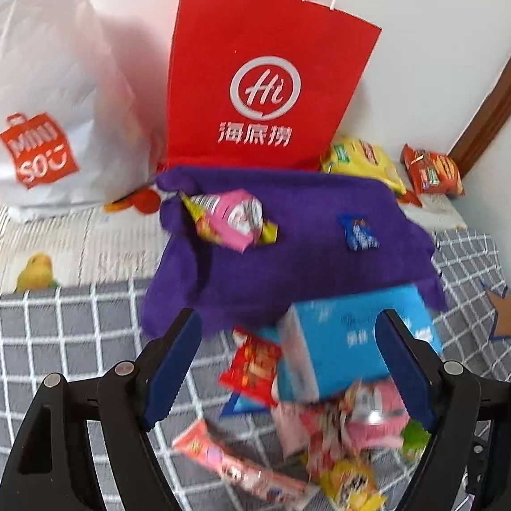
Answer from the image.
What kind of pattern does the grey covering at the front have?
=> A grid of white lines
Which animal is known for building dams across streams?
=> The beaver
Teleop here, how wide is the pink packet at (230, 217) so I can set the jaws?
=> The pink packet at (230, 217) is approximately 55 mm in width.
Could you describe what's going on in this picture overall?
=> A dark two-fingered gripper reaches toward a blue box and a scatter of colourful snack packets on a checked surface. Behind them a purple cloth is spread out with a couple of packets on it. Shopping bags stand at the back against a pale wall.
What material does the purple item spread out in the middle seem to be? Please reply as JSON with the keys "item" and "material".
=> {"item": "purple item", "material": "fabric"}
As seen in the photo, which lies farther from the camera: the red paper bag at (266, 80) or the small blue packet at (358, 234)?
=> Out of the red paper bag at (266, 80) and the small blue packet at (358, 234), the one further from the camera is the small blue packet.
